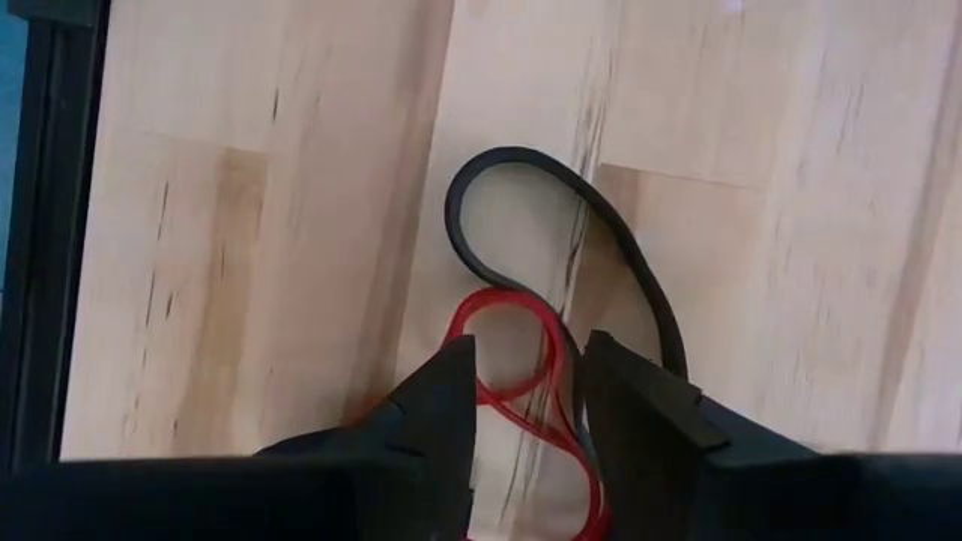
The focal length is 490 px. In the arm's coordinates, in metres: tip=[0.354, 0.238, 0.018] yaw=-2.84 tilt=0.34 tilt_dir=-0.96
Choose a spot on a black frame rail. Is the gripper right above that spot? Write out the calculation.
Black frame rail: at (68, 110)
Going straight down, the gripper lands at: (538, 336)
Offset right in the image: about -0.132 m
Offset up in the image: about 0.061 m
Image right, in the arm's axes = (cos(yaw), sin(yaw)) = (cos(-2.84), sin(-2.84)) = (-0.955, -0.297)
Image up, in the arm's axes = (-sin(yaw), cos(yaw)) = (0.297, -0.955)
Move = offset right * image right + offset up * image up = -0.132 * (-0.955, -0.297) + 0.061 * (0.297, -0.955) = (0.144, -0.019) m
New position = tip + move = (0.354, 0.238) + (0.144, -0.019) = (0.498, 0.219) m
Distance to move = sqrt(0.144^2 + (-0.019)^2) = 0.145 m
Lined up (within 0.02 m)? 0.145 >= 0.02, so no
